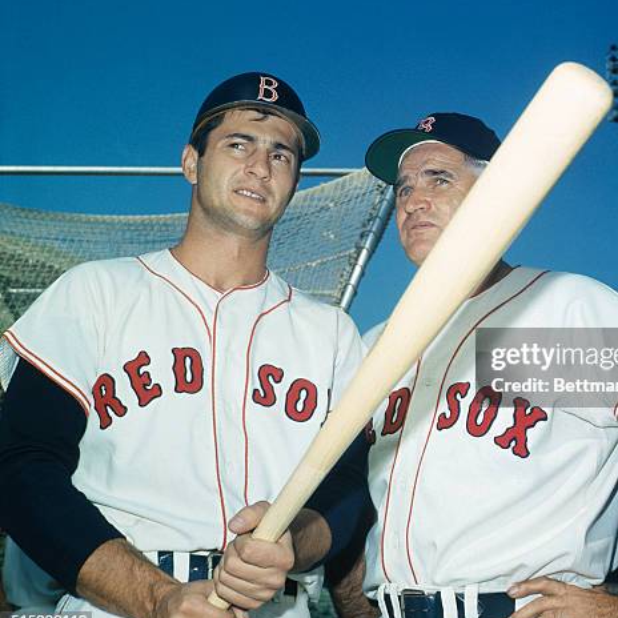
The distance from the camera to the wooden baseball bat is 1.53 metres.
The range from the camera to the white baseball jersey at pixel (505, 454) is 2.14 metres.
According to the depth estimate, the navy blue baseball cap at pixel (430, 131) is 2.43 metres from the camera.
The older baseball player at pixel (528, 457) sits 2.14 metres from the camera.
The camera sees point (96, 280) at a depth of 2.16 metres.
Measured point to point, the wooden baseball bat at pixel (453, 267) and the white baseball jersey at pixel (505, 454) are 0.70 metres apart.
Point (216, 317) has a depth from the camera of 2.20 metres.
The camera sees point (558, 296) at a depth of 2.26 metres.
